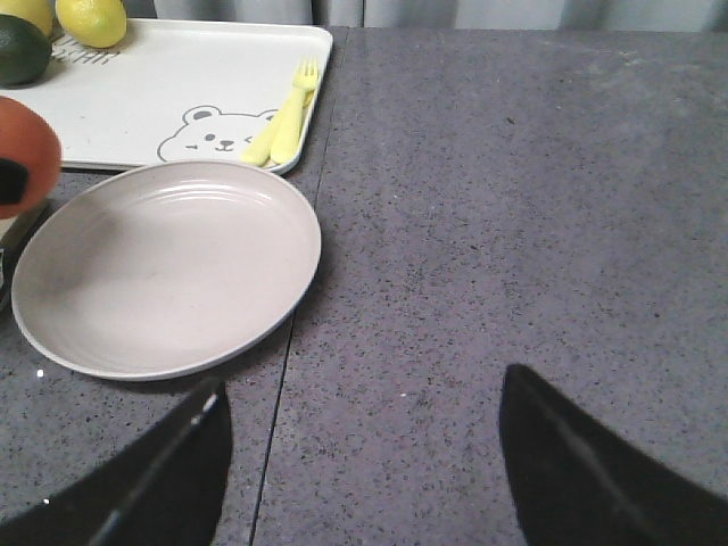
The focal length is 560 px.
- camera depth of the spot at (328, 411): 32.0 cm.
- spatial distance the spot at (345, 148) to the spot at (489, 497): 32.0 cm.
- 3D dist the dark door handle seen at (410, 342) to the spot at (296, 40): Not in view.
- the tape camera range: Not in view.
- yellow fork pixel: (286, 114)
